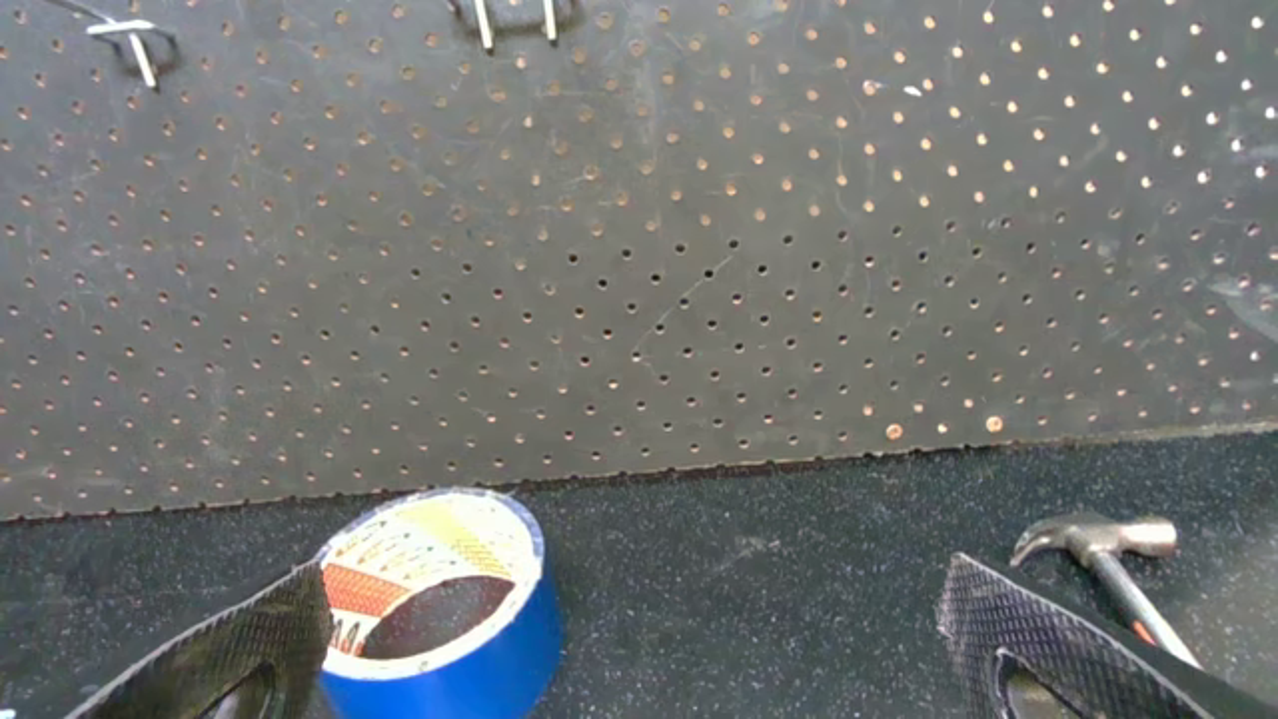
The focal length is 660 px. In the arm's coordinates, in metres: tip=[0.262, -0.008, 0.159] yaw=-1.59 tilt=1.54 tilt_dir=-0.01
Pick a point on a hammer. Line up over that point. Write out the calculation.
Hammer: at (1085, 532)
Spot straight below the gripper: below the picture
Gap right in the picture: about 0.174 m
Gap up in the picture: about 0.133 m
Picture right, in the arm's axes = (cos(yaw), sin(yaw)) = (cos(-1.59), sin(-1.59)) = (-0.019, -1.000)
Picture up, in the arm's axes = (-sin(yaw), cos(yaw)) = (1.000, -0.019)
Move = gap right * picture right + gap up * picture up = 0.174 * (-0.019, -1.000) + 0.133 * (1.000, -0.019) = (0.130, -0.177) m
Target = tip + move = (0.262, -0.008) + (0.130, -0.177) = (0.392, -0.185) m
Distance to move = sqrt(0.130^2 + (-0.177)^2) = 0.220 m
Lined up before the move (within 0.02 m)? 0.220 >= 0.02, so no
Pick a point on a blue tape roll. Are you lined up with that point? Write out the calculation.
Blue tape roll: at (482, 680)
Spot straight below the gripper: below the picture
Gap right in the picture: about -0.063 m
Gap up in the picture: about 0.064 m
Picture right, in the arm's axes = (cos(yaw), sin(yaw)) = (cos(-1.59), sin(-1.59)) = (-0.019, -1.000)
Picture up, in the arm's axes = (-sin(yaw), cos(yaw)) = (1.000, -0.019)
Move = gap right * picture right + gap up * picture up = -0.063 * (-0.019, -1.000) + 0.064 * (1.000, -0.019) = (0.065, 0.062) m
Target = tip + move = (0.262, -0.008) + (0.065, 0.062) = (0.327, 0.054) m
Distance to move = sqrt(0.065^2 + 0.062^2) = 0.090 m
Lined up (within 0.02 m)? 0.090 >= 0.02, so no
